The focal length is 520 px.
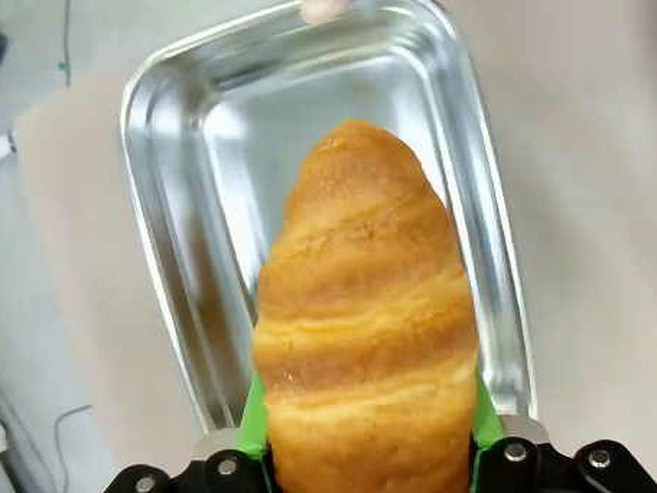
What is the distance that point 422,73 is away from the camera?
202 millimetres

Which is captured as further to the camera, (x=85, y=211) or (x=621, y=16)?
(x=85, y=211)

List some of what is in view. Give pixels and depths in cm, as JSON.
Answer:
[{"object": "croissant", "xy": [366, 331], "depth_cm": 10.7}]

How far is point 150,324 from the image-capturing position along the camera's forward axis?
252mm

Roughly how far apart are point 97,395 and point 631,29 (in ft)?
1.075

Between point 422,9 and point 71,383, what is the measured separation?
1.462 metres

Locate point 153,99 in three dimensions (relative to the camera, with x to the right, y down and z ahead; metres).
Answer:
(-0.065, -0.055, 0.184)

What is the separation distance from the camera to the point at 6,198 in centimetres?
125.8

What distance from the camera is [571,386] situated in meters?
0.223

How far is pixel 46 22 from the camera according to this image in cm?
119.0

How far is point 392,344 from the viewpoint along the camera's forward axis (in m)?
0.106

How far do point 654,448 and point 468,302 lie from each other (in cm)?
19.7

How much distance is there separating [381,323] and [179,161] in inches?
5.40

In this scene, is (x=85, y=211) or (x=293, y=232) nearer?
(x=293, y=232)

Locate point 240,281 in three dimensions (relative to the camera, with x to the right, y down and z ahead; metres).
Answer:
(-0.040, 0.016, 0.235)

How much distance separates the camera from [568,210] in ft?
0.688

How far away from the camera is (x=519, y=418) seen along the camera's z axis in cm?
11.8

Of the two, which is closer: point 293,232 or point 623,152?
point 293,232
